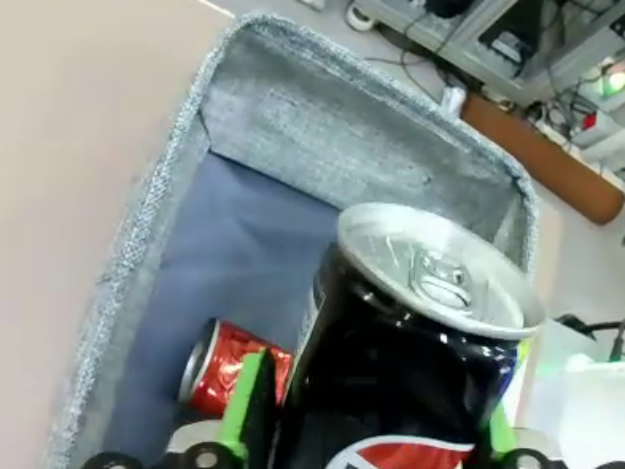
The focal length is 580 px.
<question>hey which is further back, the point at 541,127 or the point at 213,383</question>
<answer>point at 541,127</answer>
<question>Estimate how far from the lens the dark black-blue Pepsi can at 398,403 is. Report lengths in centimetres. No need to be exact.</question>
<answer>11</answer>
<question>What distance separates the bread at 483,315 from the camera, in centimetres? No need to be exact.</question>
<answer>not in the image</answer>
